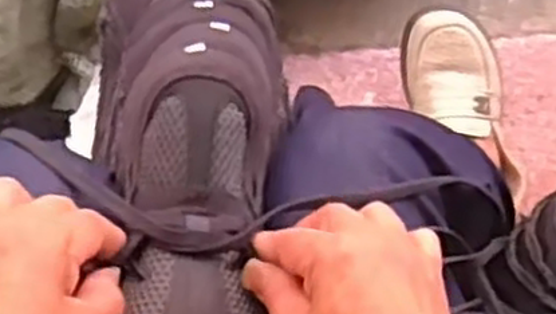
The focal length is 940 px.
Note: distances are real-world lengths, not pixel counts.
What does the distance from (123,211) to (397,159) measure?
0.14 m

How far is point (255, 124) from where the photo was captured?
461mm

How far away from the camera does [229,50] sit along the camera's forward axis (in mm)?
475

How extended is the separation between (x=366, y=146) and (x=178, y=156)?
9.6 cm

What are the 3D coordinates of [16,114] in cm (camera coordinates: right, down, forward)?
(-23.5, -3.8, 85.2)

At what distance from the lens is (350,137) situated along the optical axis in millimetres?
476

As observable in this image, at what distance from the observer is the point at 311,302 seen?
37.6cm

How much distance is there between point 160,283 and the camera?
1.376ft

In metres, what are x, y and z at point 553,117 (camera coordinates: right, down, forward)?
(0.282, -0.040, 0.952)

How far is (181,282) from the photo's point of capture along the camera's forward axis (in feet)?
1.37

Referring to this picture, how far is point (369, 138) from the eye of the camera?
1.558 ft

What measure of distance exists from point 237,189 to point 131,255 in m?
0.06

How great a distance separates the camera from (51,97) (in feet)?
2.83

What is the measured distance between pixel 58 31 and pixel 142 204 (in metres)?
0.43

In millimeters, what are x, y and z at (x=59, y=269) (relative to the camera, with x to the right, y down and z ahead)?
(-85, 44, 365)

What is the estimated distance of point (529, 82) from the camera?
37.62 inches

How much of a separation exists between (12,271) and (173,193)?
10.4 cm
